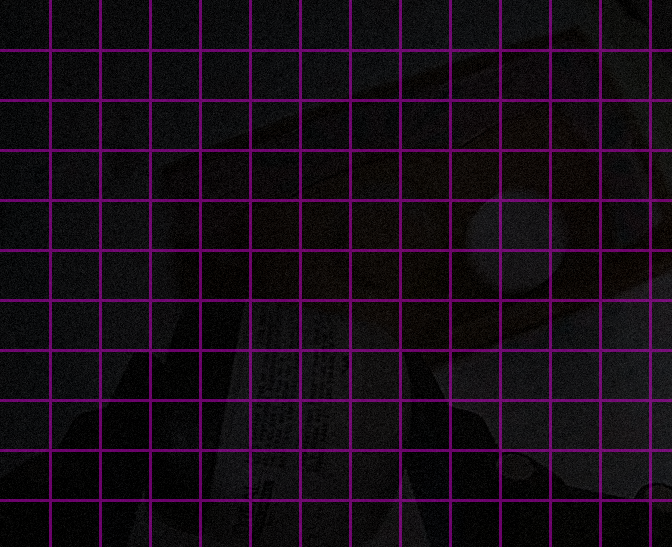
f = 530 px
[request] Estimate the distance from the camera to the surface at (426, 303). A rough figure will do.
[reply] about 37 centimetres
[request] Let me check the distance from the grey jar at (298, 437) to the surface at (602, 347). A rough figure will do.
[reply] about 33 centimetres
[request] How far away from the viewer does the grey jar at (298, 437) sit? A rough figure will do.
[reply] about 8 centimetres
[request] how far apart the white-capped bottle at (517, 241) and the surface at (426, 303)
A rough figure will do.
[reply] about 8 centimetres
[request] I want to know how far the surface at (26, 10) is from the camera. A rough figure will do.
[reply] about 51 centimetres
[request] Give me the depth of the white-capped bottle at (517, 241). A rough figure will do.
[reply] about 33 centimetres
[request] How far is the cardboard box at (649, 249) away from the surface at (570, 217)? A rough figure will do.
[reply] about 8 centimetres
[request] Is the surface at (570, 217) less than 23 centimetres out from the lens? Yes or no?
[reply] no
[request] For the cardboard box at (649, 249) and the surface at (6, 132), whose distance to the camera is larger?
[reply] the surface at (6, 132)
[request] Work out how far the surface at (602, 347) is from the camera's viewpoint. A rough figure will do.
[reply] about 34 centimetres
